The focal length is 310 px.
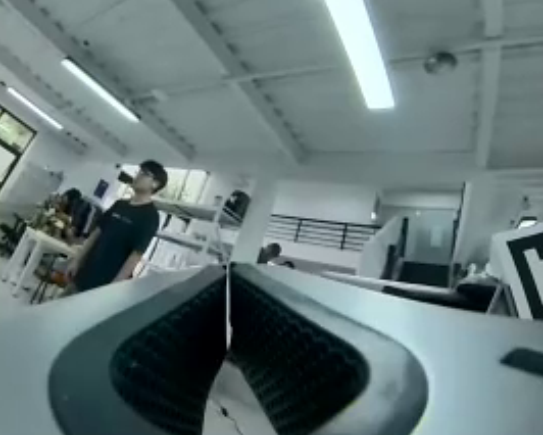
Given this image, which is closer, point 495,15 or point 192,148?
point 495,15

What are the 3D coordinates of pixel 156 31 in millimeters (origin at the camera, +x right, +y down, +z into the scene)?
(-1089, -1705, 2398)

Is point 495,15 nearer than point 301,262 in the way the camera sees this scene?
Yes

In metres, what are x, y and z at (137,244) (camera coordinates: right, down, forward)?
(-0.929, 0.223, 2.132)

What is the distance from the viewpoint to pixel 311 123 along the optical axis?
330.6 centimetres

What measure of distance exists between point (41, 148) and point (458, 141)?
6.565m

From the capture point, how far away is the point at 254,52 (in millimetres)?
2413

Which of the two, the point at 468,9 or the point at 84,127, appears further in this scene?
the point at 84,127

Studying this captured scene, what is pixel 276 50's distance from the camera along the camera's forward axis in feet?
7.646

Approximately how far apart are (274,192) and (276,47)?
2.000 metres

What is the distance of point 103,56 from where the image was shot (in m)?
2.951

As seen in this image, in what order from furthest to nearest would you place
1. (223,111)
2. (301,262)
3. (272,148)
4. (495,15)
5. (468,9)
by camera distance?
(301,262) → (272,148) → (223,111) → (468,9) → (495,15)

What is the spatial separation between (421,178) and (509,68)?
1509 millimetres

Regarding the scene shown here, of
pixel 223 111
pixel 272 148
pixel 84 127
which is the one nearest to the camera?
pixel 223 111

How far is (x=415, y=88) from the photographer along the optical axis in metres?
2.409

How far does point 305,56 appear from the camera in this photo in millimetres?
2340

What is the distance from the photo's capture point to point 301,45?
2236 mm

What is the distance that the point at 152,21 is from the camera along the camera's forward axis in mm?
2276

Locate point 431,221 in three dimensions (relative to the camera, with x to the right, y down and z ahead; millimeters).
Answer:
(4117, 273, 7916)

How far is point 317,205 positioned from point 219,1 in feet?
21.304

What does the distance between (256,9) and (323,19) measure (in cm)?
52.7

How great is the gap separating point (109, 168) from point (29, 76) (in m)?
2.637

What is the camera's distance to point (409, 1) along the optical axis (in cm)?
162.6
